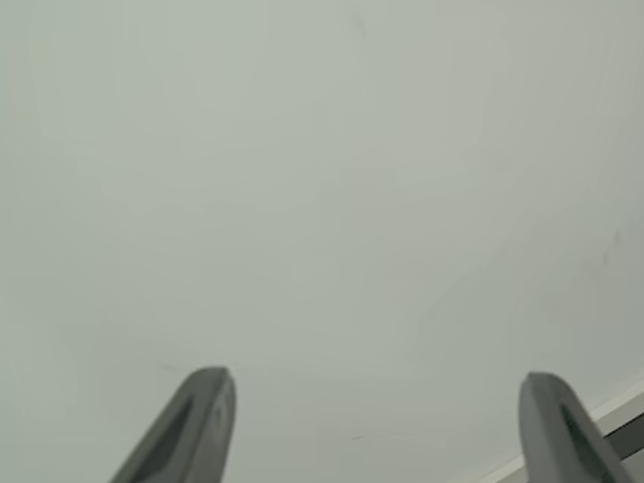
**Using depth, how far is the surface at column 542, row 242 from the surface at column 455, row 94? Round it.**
About 6 inches, straight-line.

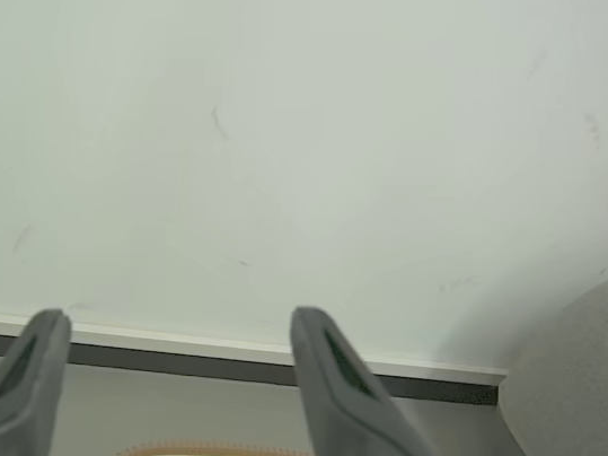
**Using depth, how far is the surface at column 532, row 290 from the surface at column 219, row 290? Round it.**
About 17 inches, straight-line.

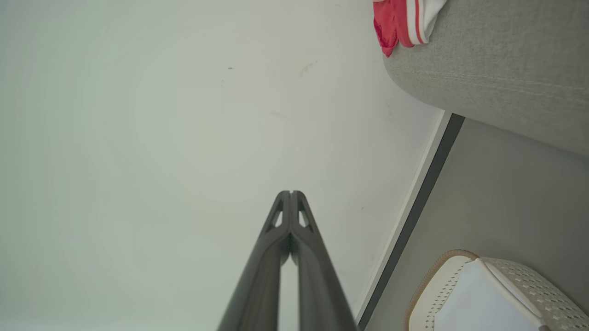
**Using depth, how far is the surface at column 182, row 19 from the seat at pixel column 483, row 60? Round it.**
About 20 inches, straight-line.

